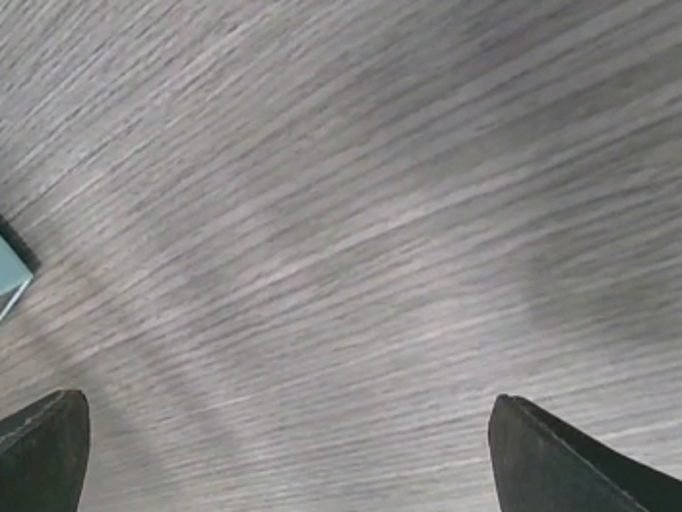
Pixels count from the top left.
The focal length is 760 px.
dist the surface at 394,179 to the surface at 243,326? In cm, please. About 6.7cm, straight-line.
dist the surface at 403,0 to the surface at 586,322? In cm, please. About 7.7cm, straight-line.
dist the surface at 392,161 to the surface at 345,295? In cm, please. About 3.9cm, straight-line.
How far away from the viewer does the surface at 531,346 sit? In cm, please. The camera is 17.3cm from the surface at 531,346.
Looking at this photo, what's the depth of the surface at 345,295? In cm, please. Estimated at 19.2cm.
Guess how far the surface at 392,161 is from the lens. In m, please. Depth: 0.170m.
